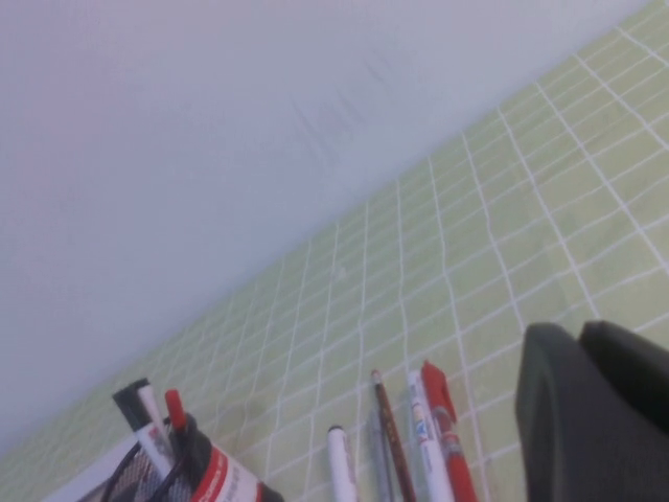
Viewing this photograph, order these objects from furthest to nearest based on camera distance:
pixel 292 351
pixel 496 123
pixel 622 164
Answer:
pixel 496 123
pixel 292 351
pixel 622 164

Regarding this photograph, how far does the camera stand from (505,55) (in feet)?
2.426

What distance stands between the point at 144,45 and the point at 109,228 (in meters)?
0.269

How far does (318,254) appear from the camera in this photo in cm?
80.4

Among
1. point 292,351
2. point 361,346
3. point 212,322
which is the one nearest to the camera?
point 361,346

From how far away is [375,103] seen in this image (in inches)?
30.70

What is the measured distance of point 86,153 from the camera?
83.2 centimetres

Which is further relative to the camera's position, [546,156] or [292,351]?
[292,351]

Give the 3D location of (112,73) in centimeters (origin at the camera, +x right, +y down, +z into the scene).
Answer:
(-26.0, -22.4, 77.3)

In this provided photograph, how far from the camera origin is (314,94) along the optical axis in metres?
0.779

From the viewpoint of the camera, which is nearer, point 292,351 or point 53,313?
point 292,351

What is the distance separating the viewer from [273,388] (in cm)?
62.5

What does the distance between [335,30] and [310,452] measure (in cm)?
48.1

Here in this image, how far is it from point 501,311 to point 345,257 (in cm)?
29.5

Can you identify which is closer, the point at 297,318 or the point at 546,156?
the point at 546,156

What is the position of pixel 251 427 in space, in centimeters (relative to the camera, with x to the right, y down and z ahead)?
(-7.1, 16.0, 59.9)

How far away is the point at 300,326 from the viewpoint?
0.686 m

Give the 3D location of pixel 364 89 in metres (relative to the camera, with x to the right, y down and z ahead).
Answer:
(0.046, -0.206, 0.772)

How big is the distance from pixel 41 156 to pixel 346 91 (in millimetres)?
409

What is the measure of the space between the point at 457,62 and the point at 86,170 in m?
0.497

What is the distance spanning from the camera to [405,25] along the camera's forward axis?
28.72 inches

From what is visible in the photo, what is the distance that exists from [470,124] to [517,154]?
0.159 meters

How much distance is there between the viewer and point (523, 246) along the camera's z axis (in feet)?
1.660
